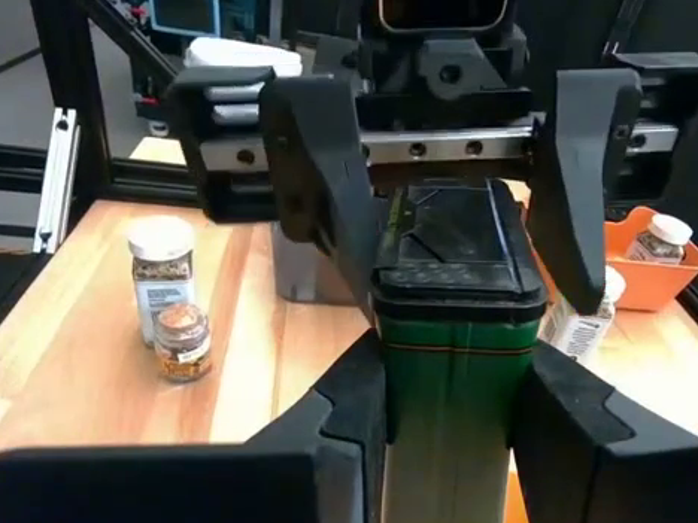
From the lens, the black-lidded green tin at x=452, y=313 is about 0.080 m away.
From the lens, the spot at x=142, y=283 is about 0.387 m away.
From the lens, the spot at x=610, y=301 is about 0.399 m away.
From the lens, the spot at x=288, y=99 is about 0.146 m away.
